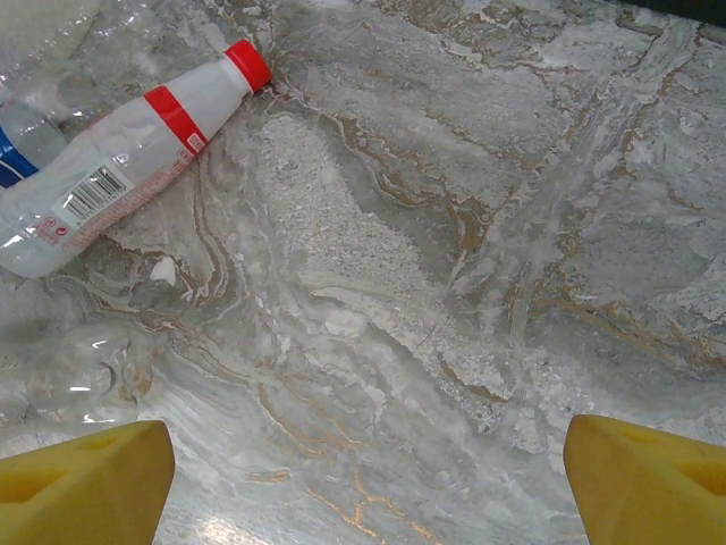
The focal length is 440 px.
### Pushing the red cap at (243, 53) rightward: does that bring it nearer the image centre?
Yes.

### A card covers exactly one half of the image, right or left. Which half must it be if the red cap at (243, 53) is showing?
Right.

